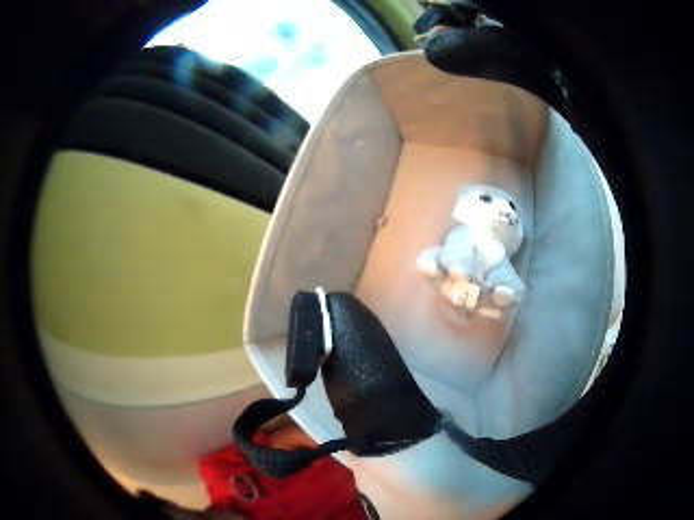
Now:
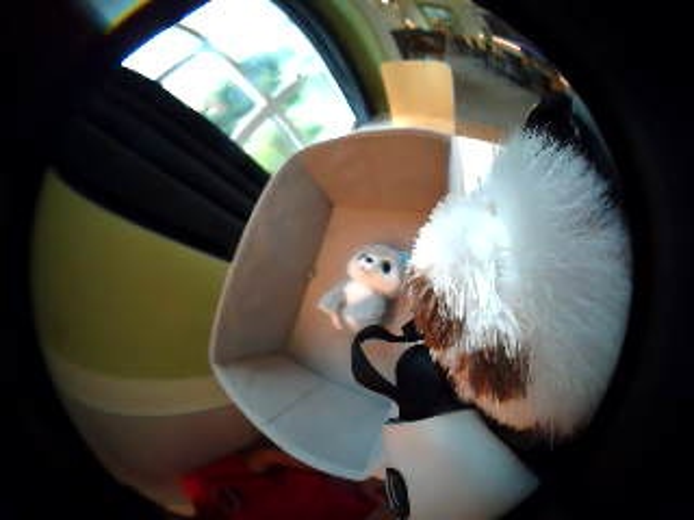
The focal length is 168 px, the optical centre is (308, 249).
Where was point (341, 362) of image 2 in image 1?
[412, 347]
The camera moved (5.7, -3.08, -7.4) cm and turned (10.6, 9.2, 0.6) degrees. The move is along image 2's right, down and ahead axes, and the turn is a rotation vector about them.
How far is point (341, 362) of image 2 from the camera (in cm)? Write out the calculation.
Match in image 1: (412, 347)
Lens distortion: too large to triangulate
Estimated depth: about 25.1 cm
